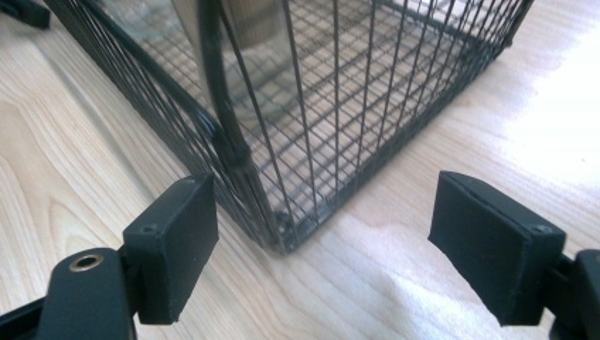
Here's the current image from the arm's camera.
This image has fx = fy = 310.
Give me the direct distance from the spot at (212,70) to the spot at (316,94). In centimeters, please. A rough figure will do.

16 cm.

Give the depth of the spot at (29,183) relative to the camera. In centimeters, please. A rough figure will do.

19 cm.

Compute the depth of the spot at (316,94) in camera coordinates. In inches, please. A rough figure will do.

8 in.

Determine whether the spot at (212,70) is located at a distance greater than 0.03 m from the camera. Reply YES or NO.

YES.

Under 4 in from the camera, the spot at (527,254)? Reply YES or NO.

YES.

